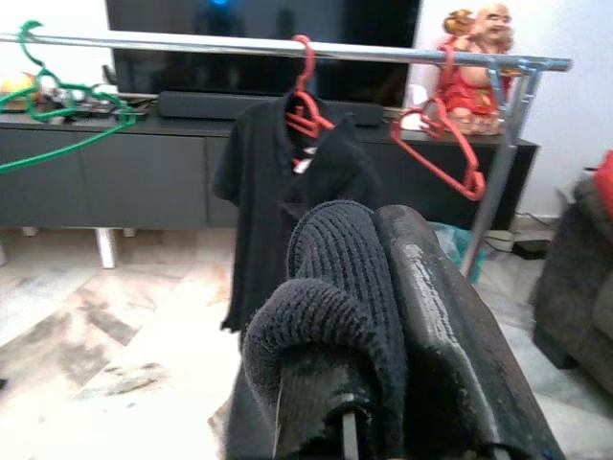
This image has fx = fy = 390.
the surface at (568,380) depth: 42 inches
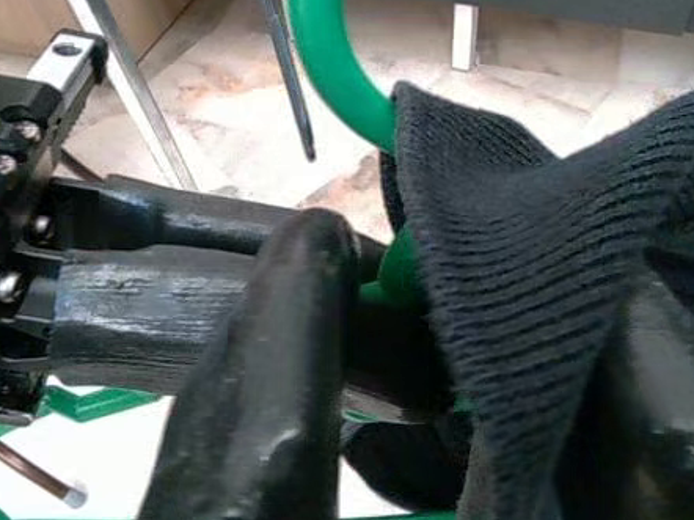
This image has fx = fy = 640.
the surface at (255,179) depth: 42 inches
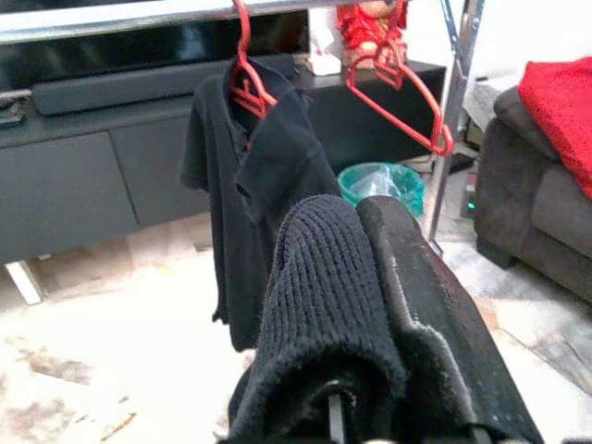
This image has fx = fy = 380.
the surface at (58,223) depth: 39 inches
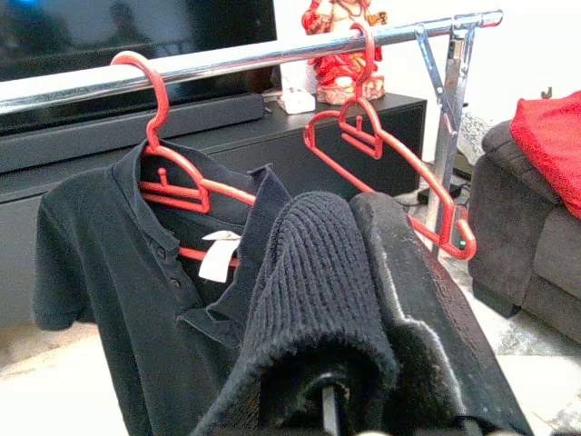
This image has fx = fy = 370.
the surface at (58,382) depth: 38 inches
